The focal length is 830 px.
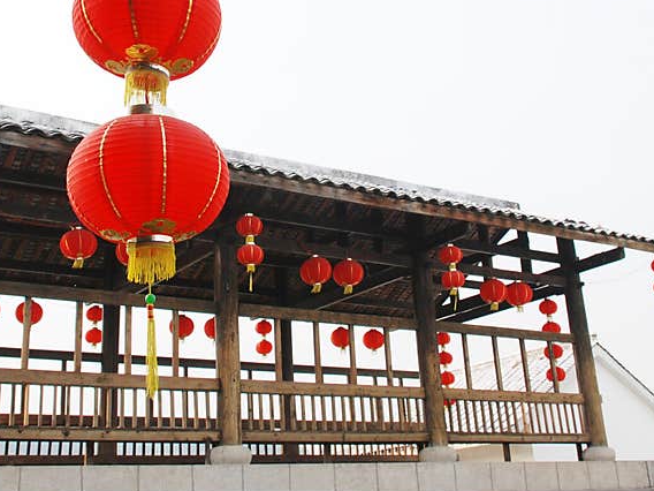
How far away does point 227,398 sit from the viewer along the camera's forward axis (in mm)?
9312

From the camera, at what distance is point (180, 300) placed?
961cm

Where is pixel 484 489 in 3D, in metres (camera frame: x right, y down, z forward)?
(1.86, 2.89, 10.23)

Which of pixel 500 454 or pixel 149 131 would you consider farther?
pixel 500 454

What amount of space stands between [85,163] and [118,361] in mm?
6887

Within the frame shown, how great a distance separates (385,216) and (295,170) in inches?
64.8

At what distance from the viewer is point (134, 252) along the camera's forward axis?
5750 millimetres

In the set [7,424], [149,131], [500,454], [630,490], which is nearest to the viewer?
[149,131]

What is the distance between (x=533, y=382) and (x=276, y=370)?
47.7 feet

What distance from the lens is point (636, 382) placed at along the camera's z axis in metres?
25.4

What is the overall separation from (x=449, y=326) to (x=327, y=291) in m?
2.34

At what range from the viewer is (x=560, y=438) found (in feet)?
39.2

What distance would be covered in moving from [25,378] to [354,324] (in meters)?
4.20

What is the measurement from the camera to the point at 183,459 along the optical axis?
11809mm

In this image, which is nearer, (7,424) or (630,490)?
(7,424)

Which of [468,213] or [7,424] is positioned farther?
[468,213]

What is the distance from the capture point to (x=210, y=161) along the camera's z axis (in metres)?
5.76

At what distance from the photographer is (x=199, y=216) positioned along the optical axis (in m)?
5.80

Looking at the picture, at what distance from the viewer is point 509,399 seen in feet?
37.9

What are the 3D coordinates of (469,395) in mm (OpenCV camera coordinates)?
(1857, 1960, 11185)

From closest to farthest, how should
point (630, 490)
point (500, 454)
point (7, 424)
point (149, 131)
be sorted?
point (149, 131)
point (7, 424)
point (630, 490)
point (500, 454)

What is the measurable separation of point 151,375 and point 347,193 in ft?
12.8

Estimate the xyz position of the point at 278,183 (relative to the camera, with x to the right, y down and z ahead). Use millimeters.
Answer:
(-538, -678, 9140)
